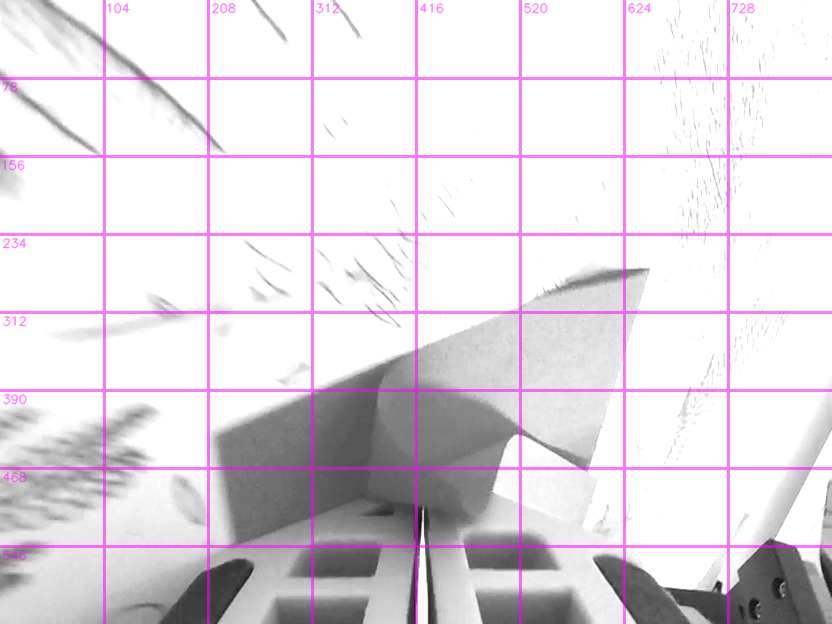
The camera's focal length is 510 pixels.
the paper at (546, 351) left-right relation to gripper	Right.
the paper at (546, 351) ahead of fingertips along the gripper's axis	2.0 centimeters.
